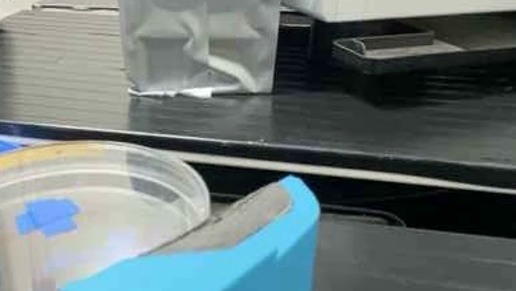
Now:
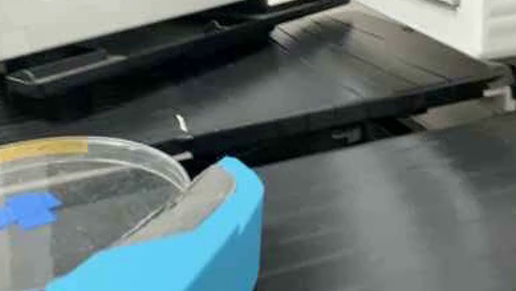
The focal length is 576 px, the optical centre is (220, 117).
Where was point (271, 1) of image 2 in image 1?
out of view
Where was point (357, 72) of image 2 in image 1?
out of view
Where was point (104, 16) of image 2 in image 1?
out of view
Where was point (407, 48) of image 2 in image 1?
out of view
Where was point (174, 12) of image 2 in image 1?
out of view
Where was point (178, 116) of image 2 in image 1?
out of view
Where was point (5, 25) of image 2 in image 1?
out of view
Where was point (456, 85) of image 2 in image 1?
out of view
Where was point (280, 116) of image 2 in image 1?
out of view
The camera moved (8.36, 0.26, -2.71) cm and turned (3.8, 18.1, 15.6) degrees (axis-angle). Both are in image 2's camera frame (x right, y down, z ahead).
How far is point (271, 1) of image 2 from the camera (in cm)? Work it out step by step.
Match in image 1: out of view, so can't triangulate
Depth ≈ 55.4 cm
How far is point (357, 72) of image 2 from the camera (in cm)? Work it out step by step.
Match in image 1: out of view, so can't triangulate
Depth ≈ 38.9 cm
